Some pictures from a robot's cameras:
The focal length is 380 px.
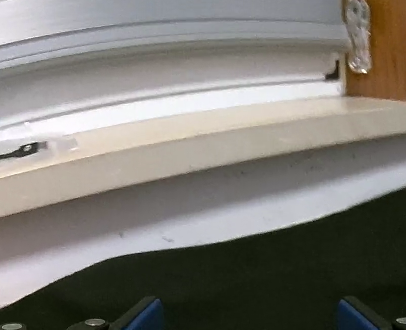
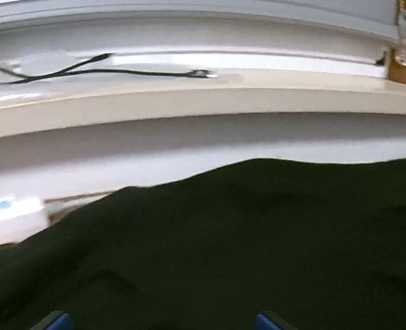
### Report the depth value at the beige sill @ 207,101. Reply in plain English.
Maybe 14.4 in.

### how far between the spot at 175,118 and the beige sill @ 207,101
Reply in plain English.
Around 2.1 in.

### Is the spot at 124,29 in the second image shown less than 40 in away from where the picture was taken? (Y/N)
Y.

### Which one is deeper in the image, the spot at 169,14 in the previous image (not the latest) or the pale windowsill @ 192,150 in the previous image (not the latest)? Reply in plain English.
The farther one is the spot at 169,14 in the previous image (not the latest).

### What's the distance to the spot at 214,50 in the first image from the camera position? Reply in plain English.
I'd estimate 15.3 in.

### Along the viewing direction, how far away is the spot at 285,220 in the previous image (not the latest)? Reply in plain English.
It's about 14.3 in away.

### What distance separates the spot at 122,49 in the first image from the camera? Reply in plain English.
Estimated at 13.3 in.

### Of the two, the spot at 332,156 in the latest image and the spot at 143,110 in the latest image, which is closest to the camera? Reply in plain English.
Looks like the spot at 143,110 in the latest image.

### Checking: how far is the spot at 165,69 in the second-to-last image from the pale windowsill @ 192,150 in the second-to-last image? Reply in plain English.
Estimated: 5.7 in.

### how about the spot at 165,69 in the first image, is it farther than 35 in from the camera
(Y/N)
N.

